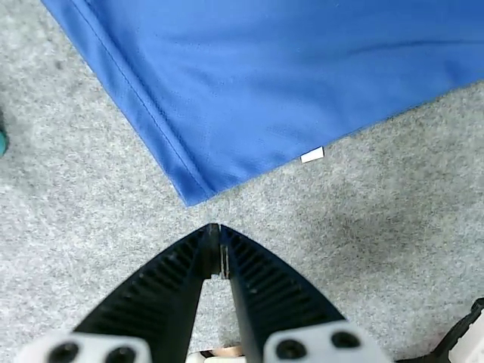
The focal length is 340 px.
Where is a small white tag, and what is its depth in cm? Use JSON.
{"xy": [316, 154], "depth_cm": 21.2}
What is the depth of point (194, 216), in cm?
23.1
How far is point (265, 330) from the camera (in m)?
0.080
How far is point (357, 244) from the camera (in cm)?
23.8
